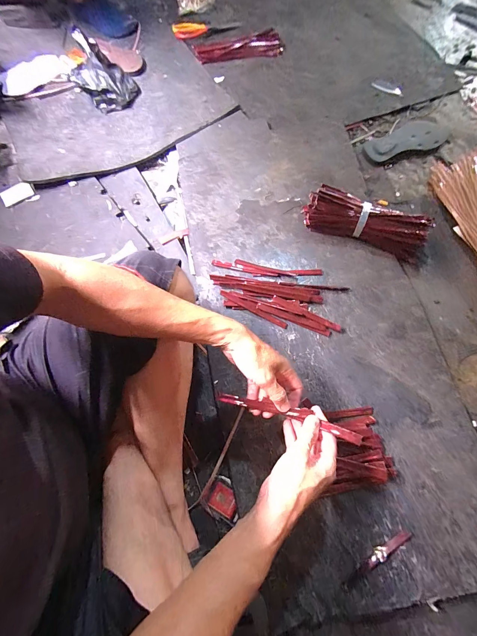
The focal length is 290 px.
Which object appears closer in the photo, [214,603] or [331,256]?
[214,603]

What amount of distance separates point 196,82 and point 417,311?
2.881 feet

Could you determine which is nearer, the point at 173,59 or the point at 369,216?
the point at 369,216

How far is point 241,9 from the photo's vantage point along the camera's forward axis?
101.6 cm

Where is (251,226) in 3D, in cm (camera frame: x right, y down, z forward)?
(3.1, -21.3, 66.4)

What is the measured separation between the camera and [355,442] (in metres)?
0.380

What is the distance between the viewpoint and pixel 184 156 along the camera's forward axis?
73.3 cm

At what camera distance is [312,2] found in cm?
96.8

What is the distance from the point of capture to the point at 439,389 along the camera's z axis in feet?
1.671

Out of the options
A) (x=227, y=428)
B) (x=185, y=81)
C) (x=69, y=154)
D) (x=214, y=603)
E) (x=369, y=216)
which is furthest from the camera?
(x=185, y=81)

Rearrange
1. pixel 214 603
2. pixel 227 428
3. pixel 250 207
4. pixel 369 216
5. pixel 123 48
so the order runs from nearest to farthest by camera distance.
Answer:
pixel 214 603, pixel 227 428, pixel 369 216, pixel 250 207, pixel 123 48

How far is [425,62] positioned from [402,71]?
10.3 centimetres

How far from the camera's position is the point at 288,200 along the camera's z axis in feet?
2.203

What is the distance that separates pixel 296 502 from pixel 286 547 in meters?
0.195

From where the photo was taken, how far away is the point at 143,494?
417 millimetres

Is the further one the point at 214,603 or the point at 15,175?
the point at 15,175

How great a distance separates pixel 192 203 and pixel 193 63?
1.782 feet

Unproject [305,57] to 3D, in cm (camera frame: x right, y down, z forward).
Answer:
(20.5, -79.7, 87.8)

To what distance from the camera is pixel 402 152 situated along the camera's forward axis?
736 mm

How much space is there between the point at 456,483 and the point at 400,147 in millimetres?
758

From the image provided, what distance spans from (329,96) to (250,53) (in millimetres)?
290

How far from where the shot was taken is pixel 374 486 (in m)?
0.471

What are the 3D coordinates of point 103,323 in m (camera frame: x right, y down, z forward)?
(-0.161, 0.006, 0.341)
